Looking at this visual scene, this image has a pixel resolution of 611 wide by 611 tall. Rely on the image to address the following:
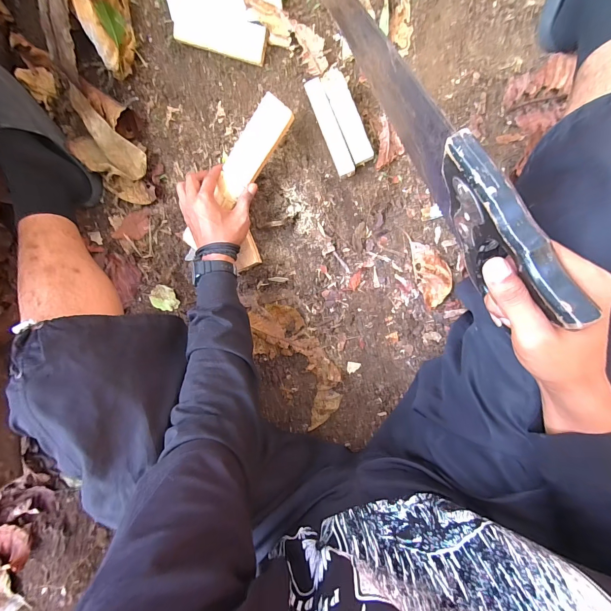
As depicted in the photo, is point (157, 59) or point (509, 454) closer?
point (509, 454)

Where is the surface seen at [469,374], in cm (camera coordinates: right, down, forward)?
(19.9, 8.4, 37.8)

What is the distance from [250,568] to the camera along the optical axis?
0.268 metres

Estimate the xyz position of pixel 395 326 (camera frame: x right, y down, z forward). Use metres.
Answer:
(0.166, 0.040, 0.575)

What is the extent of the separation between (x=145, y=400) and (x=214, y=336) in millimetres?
112

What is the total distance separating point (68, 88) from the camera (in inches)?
21.28

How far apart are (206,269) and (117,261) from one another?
0.956 feet

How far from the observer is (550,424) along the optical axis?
0.974 ft

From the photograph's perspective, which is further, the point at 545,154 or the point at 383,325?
the point at 383,325

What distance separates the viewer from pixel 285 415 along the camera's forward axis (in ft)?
2.026

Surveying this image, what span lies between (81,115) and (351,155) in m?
0.482

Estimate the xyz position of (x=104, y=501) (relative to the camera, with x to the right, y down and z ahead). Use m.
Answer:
(-0.218, 0.212, 0.338)

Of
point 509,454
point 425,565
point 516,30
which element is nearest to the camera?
point 425,565

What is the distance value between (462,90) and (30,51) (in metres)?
0.789

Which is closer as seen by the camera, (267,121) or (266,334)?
(267,121)

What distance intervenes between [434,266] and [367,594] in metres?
0.468

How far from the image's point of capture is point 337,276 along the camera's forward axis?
1.950 ft

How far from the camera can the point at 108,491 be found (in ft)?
1.102

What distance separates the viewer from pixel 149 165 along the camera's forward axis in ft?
1.974

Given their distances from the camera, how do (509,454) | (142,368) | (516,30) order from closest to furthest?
(509,454) < (142,368) < (516,30)

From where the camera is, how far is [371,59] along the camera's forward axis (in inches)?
12.95

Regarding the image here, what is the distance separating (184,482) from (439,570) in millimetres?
237

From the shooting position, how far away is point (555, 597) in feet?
0.698
